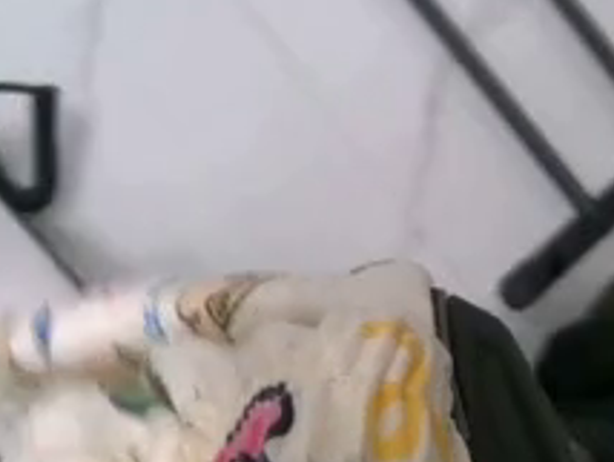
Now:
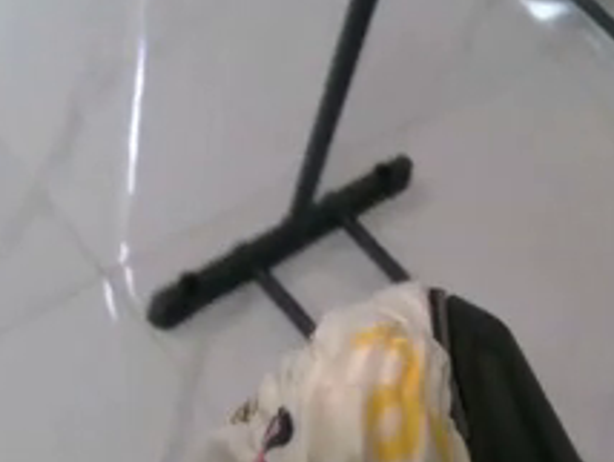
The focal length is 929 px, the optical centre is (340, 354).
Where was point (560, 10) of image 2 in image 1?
out of view
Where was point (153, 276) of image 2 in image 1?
out of view
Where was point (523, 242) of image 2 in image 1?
out of view
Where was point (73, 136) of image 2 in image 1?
out of view
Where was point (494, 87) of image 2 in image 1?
out of view
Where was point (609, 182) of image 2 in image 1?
out of view
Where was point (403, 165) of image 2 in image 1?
out of view
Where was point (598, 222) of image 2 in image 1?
out of view
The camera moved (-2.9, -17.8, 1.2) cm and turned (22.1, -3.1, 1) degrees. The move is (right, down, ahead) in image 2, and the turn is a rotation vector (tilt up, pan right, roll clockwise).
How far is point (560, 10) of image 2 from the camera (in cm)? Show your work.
In image 1: out of view, so can't triangulate
Depth ~ 146.6 cm
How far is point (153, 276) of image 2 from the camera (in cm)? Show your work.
In image 1: out of view, so can't triangulate
Depth ~ 108.4 cm
